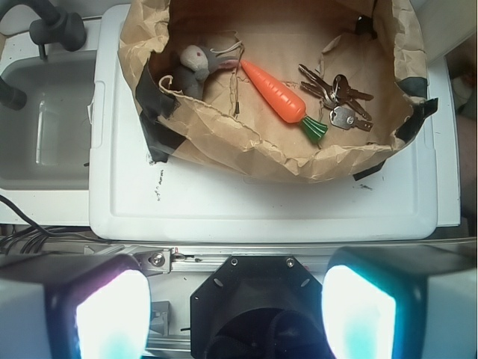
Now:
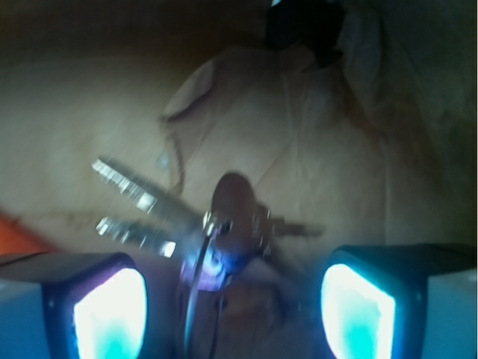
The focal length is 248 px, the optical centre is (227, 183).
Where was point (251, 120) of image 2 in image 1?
[348, 58]
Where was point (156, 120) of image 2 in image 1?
[316, 55]
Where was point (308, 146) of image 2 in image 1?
[368, 67]
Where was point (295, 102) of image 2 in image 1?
[364, 52]
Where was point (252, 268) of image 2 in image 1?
[344, 106]
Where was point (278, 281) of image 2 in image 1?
[353, 112]
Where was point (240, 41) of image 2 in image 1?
[346, 31]
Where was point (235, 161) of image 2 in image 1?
[341, 71]
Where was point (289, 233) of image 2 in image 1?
[359, 97]
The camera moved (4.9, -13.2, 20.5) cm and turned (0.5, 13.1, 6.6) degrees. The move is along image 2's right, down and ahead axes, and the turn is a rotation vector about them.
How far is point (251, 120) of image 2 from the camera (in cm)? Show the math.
Same point in image 1: (348, 58)
Lens distortion: too large to triangulate
Depth by eye ≈ 10.2 cm
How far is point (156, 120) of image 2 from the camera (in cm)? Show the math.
Same point in image 1: (316, 55)
Lens distortion: small
Without the rotation = (316, 55) rotated by (-0.5, -13.1, -6.6) degrees = (242, 58)
Parallax in x = 242 - 156 = 86 px
Pixels from centre = 242 - 227 = 15 px
Depth = (focal length × move right - pixels from centre × move ahead) / parallax = (248 × 4.9 - 15 × 20.5) / 86 = (1215.2 - 307.5) / 86 = 907.7 / 86 = 10.6 cm
